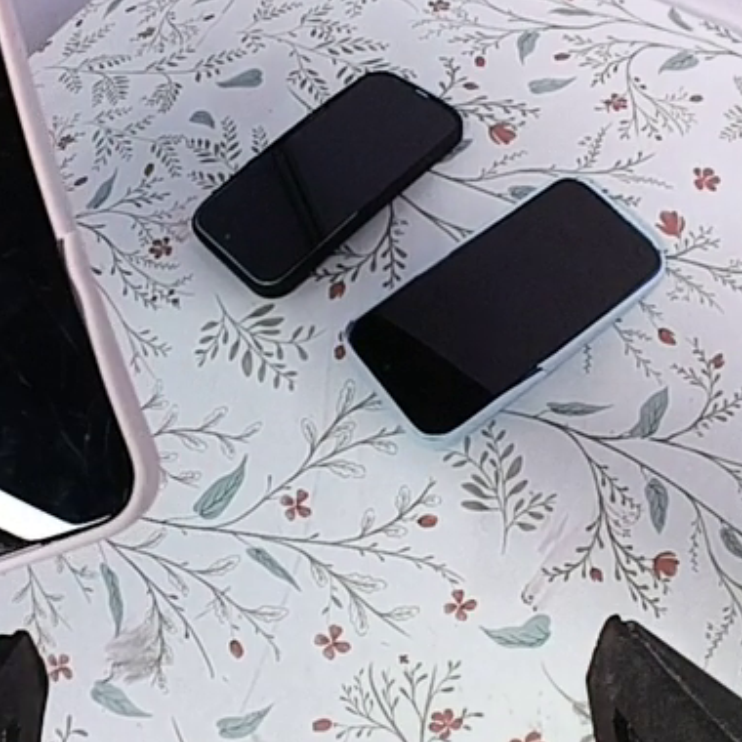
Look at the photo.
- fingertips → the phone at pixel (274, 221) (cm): 27.1
